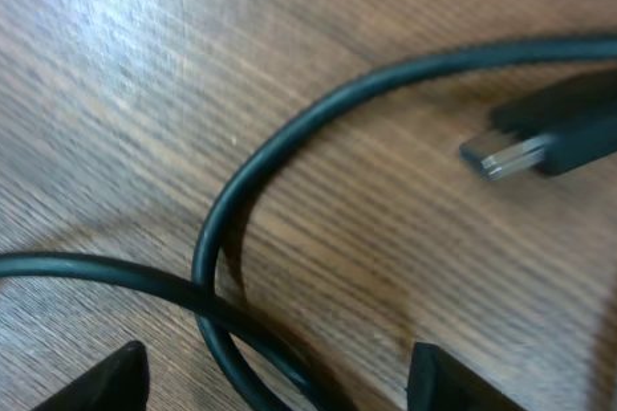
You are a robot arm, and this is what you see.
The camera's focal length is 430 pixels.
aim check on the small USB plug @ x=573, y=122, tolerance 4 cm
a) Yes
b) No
b)
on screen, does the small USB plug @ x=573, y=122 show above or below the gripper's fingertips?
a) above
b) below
a)
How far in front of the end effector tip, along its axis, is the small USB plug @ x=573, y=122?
19 mm
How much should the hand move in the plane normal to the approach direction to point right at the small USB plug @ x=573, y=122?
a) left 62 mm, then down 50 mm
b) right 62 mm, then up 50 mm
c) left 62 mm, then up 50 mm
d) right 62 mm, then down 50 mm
b)
